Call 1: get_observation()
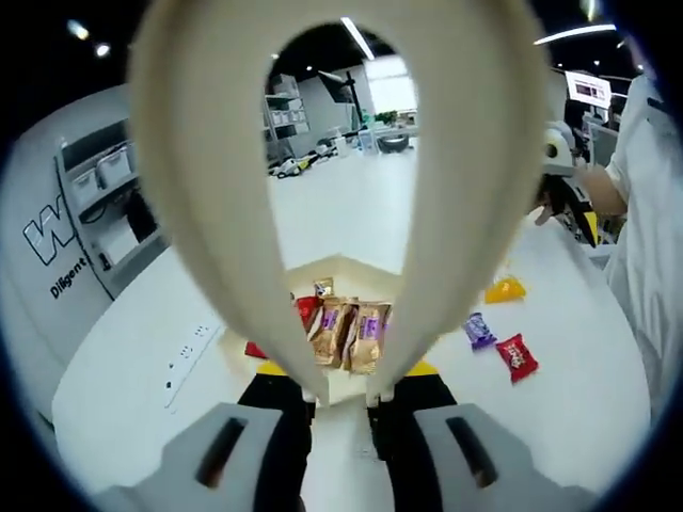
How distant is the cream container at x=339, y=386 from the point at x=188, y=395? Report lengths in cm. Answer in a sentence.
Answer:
In the real scene, the point at x=188, y=395 and the cream container at x=339, y=386 are separated by 19 centimeters, point to point.
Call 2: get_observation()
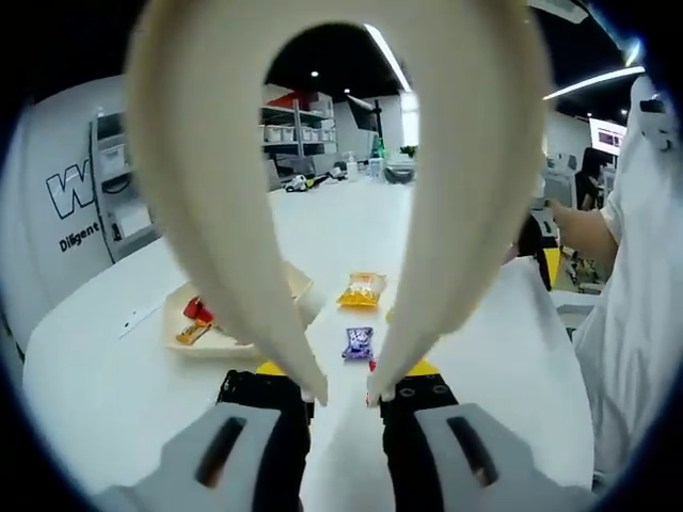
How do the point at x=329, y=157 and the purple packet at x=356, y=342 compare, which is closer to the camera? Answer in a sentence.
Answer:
Of the point at x=329, y=157 and the purple packet at x=356, y=342, the one in front from the camera's view is the purple packet at x=356, y=342.
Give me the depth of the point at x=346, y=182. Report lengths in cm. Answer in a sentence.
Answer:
Relative to the camera, the point at x=346, y=182 sits at a depth of 129 centimeters.
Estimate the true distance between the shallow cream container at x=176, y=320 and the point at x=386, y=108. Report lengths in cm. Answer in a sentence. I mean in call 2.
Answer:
The actual distance between the shallow cream container at x=176, y=320 and the point at x=386, y=108 is close to 521 centimeters.
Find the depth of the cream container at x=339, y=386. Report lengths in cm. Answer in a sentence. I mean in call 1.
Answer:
From where the picture was taken, the cream container at x=339, y=386 is about 17 centimeters away.
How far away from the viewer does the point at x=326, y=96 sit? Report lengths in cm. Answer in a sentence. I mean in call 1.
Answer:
The estimated depth of the point at x=326, y=96 from the camera is 360 centimeters.
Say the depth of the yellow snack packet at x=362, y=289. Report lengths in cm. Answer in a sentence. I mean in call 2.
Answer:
The yellow snack packet at x=362, y=289 has a depth from the camera of 26 centimeters.
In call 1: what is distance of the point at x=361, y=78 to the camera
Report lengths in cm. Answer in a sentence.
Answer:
The range from the camera to the point at x=361, y=78 is 361 centimeters.
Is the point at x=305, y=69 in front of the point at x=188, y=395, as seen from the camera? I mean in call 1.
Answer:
no
